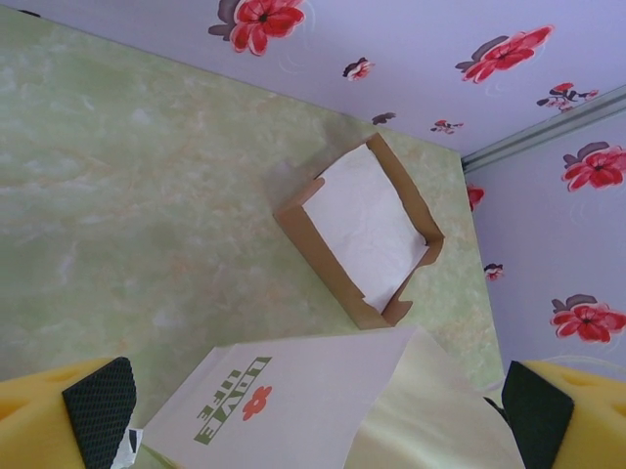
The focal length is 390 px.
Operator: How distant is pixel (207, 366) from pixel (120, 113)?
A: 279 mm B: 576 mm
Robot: A
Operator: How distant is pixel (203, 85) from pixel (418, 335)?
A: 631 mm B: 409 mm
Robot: B
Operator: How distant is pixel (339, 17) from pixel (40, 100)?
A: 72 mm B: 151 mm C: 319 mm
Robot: C
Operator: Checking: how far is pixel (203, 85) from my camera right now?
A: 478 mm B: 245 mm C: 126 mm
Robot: A
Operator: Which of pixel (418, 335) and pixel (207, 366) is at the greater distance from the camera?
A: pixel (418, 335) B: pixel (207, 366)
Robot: B
